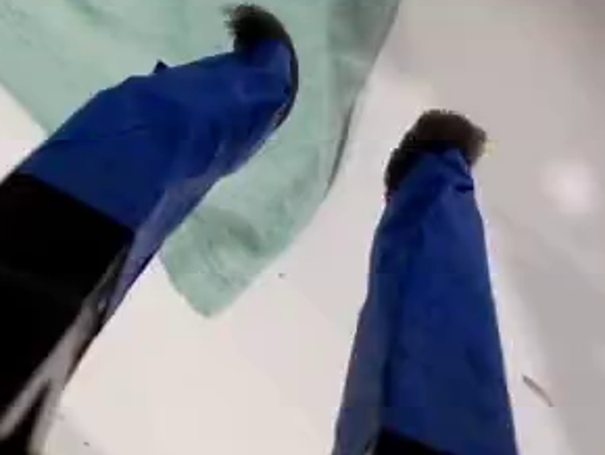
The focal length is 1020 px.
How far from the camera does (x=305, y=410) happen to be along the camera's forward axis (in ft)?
1.10

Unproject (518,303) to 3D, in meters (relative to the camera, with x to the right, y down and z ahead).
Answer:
(0.061, 0.021, 0.283)

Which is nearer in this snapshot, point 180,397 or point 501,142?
point 501,142

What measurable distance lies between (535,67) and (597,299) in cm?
6.5

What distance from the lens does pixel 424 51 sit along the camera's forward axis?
271mm

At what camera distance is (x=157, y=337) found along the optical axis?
0.36 meters

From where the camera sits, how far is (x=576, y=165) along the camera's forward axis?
0.26m

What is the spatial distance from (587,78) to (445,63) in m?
0.04

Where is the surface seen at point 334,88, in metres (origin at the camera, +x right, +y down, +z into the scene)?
(0.009, -0.039, 0.287)

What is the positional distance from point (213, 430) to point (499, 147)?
0.496 feet

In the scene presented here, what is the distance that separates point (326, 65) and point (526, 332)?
94 mm

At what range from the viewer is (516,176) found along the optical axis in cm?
27.1

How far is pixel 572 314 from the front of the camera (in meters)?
0.28

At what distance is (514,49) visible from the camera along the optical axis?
259mm

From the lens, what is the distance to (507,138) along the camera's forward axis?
0.879 ft

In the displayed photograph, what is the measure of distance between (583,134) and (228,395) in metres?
0.15

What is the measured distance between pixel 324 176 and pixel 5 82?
0.387 ft

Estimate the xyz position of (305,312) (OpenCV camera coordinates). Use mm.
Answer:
(1, 26, 321)

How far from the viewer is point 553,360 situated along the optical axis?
28.4 cm
